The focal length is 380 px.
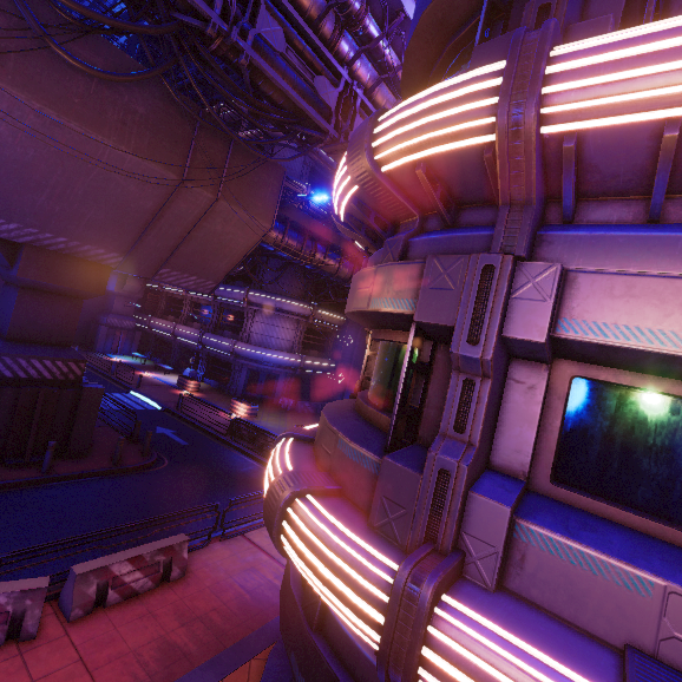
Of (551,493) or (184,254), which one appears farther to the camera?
(184,254)

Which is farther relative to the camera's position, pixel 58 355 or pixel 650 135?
pixel 58 355

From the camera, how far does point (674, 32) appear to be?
250cm

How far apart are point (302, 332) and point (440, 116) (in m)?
30.8

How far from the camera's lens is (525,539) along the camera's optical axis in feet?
11.1

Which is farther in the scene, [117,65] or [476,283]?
[117,65]

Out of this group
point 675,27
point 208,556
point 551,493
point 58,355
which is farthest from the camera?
point 58,355

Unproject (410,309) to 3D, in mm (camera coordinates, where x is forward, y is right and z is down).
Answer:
(4372, 811, -371)

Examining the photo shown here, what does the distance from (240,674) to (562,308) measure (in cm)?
869

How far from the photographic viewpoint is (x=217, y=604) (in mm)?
9072

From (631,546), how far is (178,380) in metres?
32.9

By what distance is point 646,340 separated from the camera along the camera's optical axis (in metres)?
3.05

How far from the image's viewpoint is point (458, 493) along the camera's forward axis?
11.5 feet

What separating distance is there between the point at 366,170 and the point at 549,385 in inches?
128

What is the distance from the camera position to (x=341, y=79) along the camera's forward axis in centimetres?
1366

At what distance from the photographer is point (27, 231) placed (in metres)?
12.7

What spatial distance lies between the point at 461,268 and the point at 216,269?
51.3ft

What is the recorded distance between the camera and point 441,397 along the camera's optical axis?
14.2ft

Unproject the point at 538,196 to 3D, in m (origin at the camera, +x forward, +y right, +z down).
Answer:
(3.46, 1.87, -1.37)

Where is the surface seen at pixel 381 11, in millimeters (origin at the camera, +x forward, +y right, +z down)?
(13203, 1485, -11947)

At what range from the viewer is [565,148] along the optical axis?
3076 millimetres

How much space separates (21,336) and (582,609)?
1723 centimetres

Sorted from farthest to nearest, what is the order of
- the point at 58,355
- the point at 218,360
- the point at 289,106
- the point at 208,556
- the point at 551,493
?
the point at 218,360
the point at 58,355
the point at 289,106
the point at 208,556
the point at 551,493
